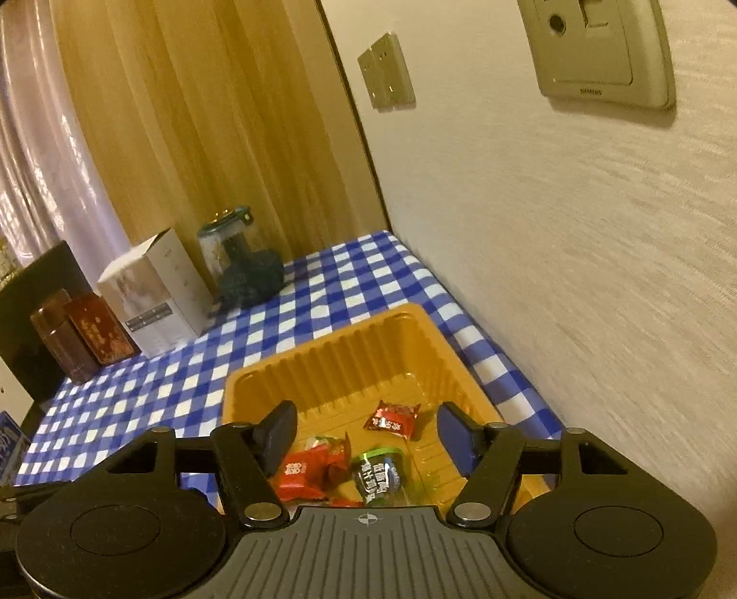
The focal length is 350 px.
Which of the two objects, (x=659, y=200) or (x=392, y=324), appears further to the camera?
(x=392, y=324)

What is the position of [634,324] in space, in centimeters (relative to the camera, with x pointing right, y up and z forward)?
(14.4, -1.1, 15.5)

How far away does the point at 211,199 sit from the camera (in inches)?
24.55

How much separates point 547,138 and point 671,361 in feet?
0.46

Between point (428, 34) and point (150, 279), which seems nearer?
point (428, 34)

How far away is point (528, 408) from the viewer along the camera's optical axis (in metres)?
0.29

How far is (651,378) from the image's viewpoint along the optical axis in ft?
0.48

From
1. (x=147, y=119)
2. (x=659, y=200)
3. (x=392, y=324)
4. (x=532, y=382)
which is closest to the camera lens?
(x=659, y=200)

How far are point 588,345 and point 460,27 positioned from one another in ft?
0.79

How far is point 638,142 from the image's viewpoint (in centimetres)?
11.2

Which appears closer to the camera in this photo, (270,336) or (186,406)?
(186,406)

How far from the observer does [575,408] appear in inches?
9.45

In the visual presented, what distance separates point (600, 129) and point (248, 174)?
61.2 centimetres

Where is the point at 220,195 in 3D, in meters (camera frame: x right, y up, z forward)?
(-0.281, 0.203, 0.624)

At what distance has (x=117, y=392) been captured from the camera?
0.52 meters

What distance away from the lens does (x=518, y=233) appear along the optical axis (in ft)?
0.84

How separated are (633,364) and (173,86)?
749mm

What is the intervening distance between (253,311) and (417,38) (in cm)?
49.7

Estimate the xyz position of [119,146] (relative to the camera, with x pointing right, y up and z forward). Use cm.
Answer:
(-47.6, 30.5, 52.1)

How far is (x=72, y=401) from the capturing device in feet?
1.77

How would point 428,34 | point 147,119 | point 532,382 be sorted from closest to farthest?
point 428,34
point 532,382
point 147,119

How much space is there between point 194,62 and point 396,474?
2.323 ft

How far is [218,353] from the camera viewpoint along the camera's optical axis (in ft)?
1.73
